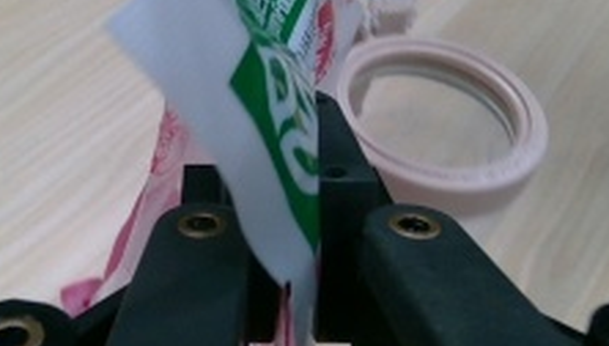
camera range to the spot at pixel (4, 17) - 0.360m
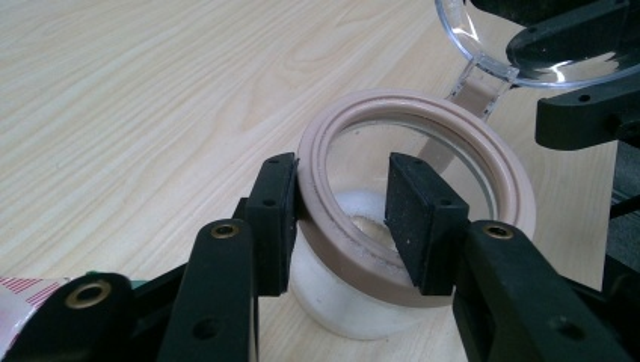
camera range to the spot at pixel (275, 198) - 0.080m
